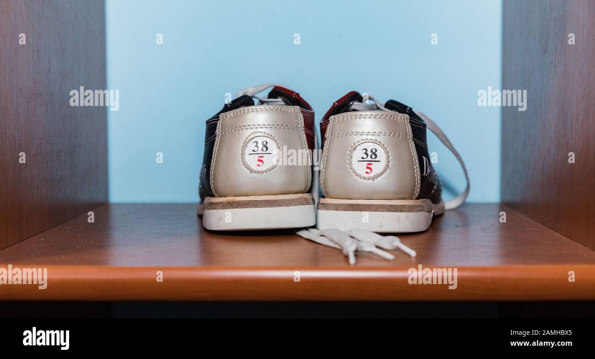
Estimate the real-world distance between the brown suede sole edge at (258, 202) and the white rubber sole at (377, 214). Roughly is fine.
Close to 7 centimeters.
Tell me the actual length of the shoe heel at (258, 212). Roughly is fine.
Around 7 centimeters, longest side.
